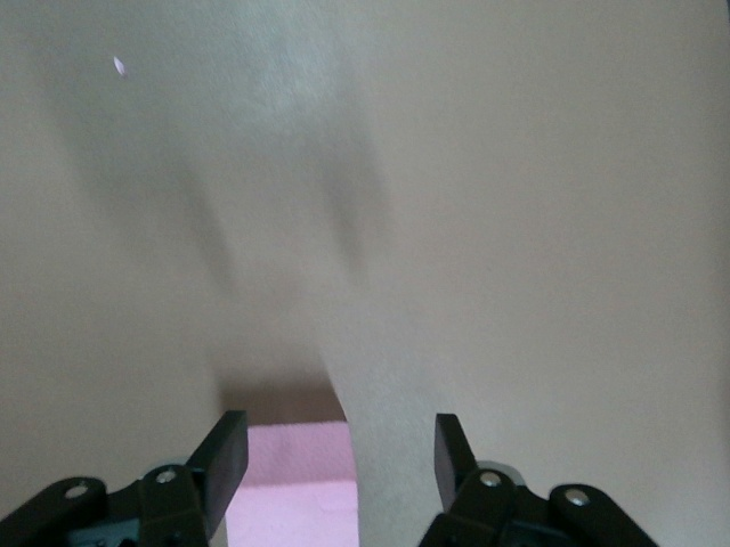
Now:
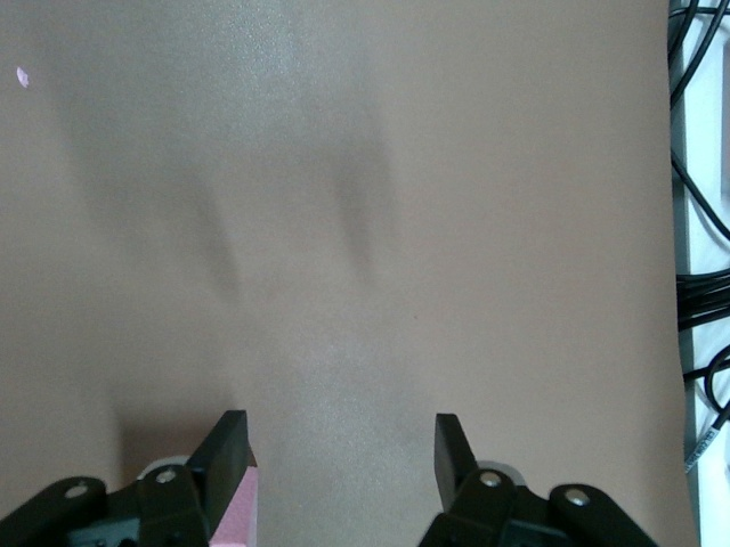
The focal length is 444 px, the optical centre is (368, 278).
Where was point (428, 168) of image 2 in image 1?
[493, 121]
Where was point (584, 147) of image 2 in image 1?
[645, 89]
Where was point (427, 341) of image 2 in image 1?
[501, 291]
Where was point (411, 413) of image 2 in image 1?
[489, 363]
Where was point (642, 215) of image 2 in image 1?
[708, 153]
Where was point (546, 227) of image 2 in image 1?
[612, 172]
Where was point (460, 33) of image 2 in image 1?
out of view
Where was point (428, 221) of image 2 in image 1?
[496, 174]
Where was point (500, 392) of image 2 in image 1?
[574, 339]
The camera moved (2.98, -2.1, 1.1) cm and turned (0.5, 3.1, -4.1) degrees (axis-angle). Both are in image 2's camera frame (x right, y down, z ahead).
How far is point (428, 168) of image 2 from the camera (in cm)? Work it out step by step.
Same point in image 1: (493, 121)
Lens distortion: small
Corrected for the turn = (493, 121) rotated by (-0.5, -3.1, 4.1) degrees = (478, 136)
Shift in x = 478 − 428 = 50 px
Pixels from centre = 478 − 368 = 110 px
Depth = (focal length × move right − pixels from centre × move ahead) ÷ shift = (444 × 2.98 − 110 × 1.1) ÷ 50 = (1323.12 − 121) ÷ 50 = 1202.12 ÷ 50 = 24.0 cm
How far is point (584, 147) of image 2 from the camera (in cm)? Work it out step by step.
Same point in image 1: (645, 89)
Lens distortion: small
Corrected for the turn = (645, 89) rotated by (-0.5, -3.1, 4.1) degrees = (624, 118)
Shift in x = 624 − 584 = 40 px
Pixels from centre = 624 − 368 = 256 px
Depth = (focal length × move right − pixels from centre × move ahead) ÷ shift = (444 × 2.98 − 256 × 1.1) ÷ 40 = (1323.12 − 281.6) ÷ 40 = 1041.52 ÷ 40 = 26.0 cm
